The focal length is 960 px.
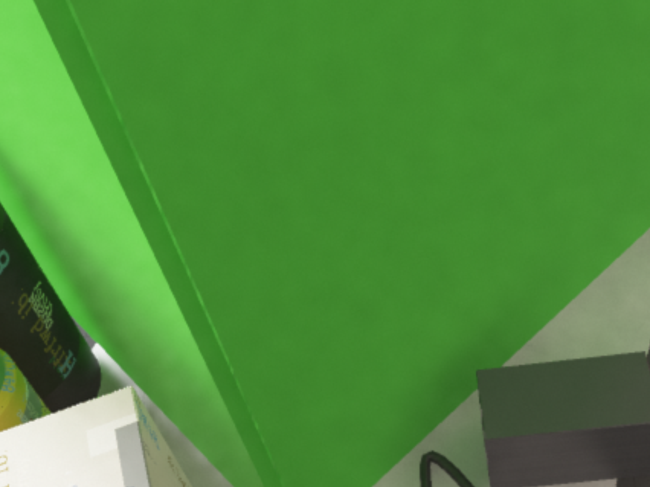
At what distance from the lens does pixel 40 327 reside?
0.57 metres

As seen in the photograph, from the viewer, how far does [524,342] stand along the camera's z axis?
23.76 inches

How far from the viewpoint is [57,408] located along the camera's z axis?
23.94 inches

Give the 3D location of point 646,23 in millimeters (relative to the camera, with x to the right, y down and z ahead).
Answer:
(172, -118, 507)

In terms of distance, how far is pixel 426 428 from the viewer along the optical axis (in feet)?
1.87

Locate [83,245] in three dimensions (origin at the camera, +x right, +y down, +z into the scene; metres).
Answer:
(-0.116, 0.001, 0.463)

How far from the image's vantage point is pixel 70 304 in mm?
651

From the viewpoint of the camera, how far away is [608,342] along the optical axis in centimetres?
59.5

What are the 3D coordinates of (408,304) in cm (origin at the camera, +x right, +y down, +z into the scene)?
(4.2, 3.1, 48.5)

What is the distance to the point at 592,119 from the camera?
0.52m

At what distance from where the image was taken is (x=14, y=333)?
556 millimetres

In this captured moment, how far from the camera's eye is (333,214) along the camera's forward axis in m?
0.41
